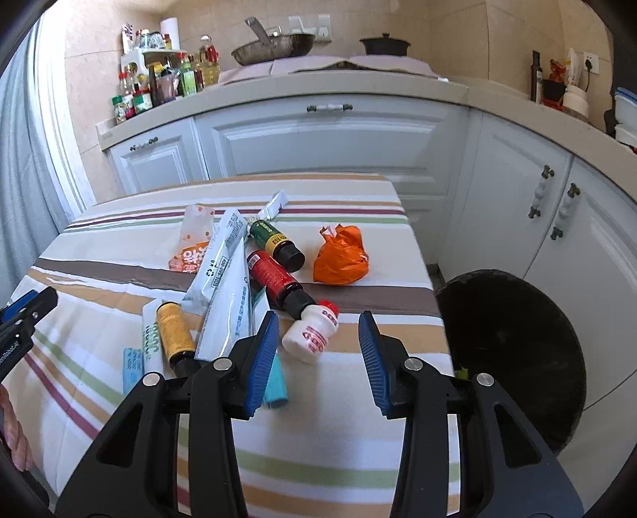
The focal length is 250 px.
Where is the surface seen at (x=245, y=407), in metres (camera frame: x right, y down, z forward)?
(-0.023, 0.046, 0.063)

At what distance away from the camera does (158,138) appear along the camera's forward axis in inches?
22.71

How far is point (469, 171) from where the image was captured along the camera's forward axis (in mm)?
609

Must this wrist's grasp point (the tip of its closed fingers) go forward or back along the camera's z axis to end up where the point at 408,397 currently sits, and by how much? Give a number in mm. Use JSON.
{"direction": "back", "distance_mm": 64}

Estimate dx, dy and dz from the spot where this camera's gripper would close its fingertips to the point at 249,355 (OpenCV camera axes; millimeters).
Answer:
(-28, 0, -45)

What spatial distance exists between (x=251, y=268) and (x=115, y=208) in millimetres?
442

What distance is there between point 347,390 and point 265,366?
6.5 centimetres

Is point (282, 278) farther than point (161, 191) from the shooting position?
No

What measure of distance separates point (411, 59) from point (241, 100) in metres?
0.569

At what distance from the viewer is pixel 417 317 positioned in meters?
0.166

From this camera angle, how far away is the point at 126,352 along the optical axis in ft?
0.429

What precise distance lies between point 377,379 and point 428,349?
0.085 meters

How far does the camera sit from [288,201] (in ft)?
1.038

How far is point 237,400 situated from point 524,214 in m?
0.598

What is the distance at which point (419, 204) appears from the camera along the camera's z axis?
2.485 ft

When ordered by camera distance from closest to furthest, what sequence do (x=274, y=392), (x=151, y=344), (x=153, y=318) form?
(x=274, y=392), (x=151, y=344), (x=153, y=318)

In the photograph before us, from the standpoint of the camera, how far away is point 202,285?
0.179 m

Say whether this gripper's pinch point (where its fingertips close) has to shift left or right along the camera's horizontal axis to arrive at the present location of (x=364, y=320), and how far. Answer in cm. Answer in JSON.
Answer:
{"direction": "right", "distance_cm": 2.0}

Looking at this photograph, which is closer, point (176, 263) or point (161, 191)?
point (176, 263)

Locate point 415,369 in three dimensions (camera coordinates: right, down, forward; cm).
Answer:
(3.3, 3.8, 7.3)

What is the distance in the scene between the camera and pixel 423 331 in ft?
0.514

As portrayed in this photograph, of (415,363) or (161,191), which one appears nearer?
(415,363)

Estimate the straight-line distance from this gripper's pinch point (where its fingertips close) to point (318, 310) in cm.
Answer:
2.2

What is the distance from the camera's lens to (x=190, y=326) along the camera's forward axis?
0.560ft

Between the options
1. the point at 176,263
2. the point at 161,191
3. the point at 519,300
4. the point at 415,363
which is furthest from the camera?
the point at 161,191

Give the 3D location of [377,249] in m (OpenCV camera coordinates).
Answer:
(0.055, -0.008, 0.229)

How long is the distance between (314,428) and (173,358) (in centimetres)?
9.8
